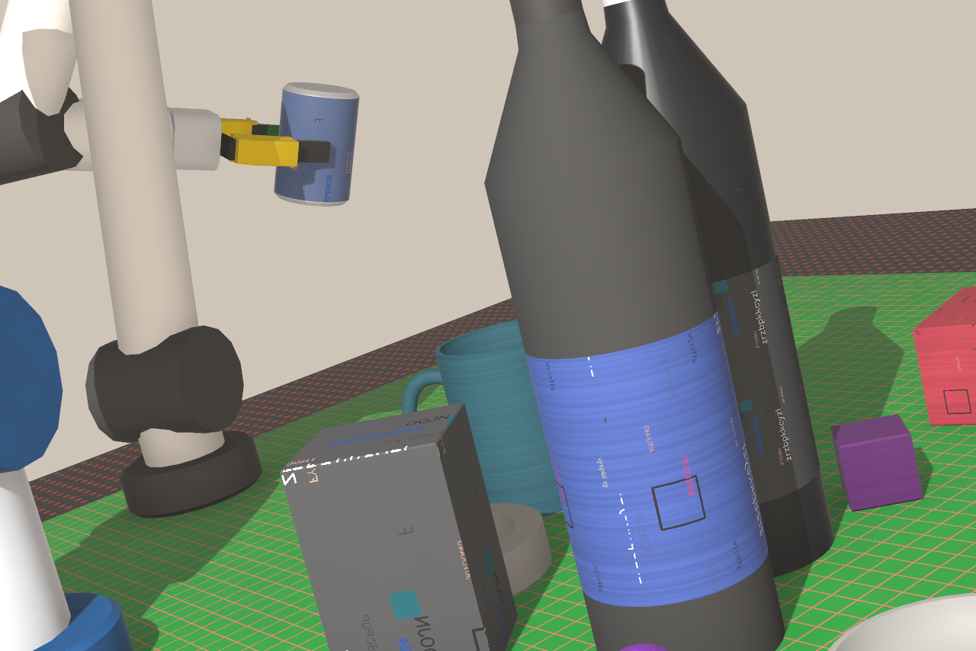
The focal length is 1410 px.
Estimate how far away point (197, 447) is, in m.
1.107
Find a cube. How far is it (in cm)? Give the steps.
Location: (876, 463)
Opposite edges: (868, 419), (884, 505)
Apparent size = √((884 - 868)² + (505 - 419)²) = 87 px
True size ≈ 4.9 cm
Depth = focal length × true size / apparent size = 1410 × 4.9 / 87 = 79.4 cm
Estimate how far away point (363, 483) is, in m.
0.665
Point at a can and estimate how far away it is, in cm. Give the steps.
Location: (319, 123)
Opposite edges: (310, 205), (321, 84)
Apparent size = √((321 - 310)² + (205 - 84)²) = 121 px
True size ≈ 11.6 cm
Depth = focal length × true size / apparent size = 1410 × 11.6 / 121 = 135.2 cm
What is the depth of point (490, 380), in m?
0.870
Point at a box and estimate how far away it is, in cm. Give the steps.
Location: (401, 535)
Opposite edges: (305, 566), (493, 519)
Apparent size = √((493 - 305)² + (566 - 519)²) = 194 px
True size ≈ 9.9 cm
Depth = focal length × true size / apparent size = 1410 × 9.9 / 194 = 72.0 cm
